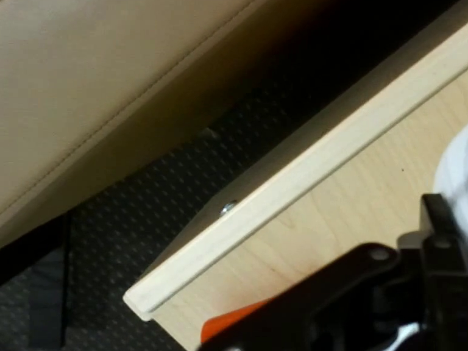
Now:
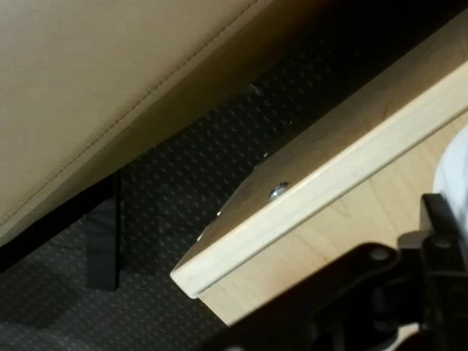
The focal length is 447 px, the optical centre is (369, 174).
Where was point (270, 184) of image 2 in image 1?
[220, 205]
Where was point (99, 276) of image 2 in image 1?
[43, 333]
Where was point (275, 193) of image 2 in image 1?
[225, 209]
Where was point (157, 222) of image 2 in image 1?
[108, 272]
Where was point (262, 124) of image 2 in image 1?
[219, 167]
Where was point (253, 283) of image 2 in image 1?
[205, 298]
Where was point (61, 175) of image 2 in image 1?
[13, 207]
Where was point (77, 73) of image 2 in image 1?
[35, 108]
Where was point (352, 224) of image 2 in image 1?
[296, 234]
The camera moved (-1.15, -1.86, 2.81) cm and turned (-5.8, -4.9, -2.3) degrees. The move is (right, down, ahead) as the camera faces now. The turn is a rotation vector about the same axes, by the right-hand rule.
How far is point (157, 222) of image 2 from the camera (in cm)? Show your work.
Same point in image 1: (108, 272)
Lens distortion: small
With the camera's turn undone = (108, 272) rotated by (5.8, 4.9, 2.3) degrees = (158, 213)
Parallax in y = 213 - 222 = -9 px, too small to triangulate
Depth ≈ 108.1 cm
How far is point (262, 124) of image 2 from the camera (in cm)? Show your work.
Same point in image 1: (219, 167)
Lens distortion: small
With the camera's turn undone = (219, 167) rotated by (5.8, 4.9, 2.3) degrees = (261, 117)
Parallax in y = 117 - 124 = -7 px, too small to triangulate
Depth ≈ 98.2 cm
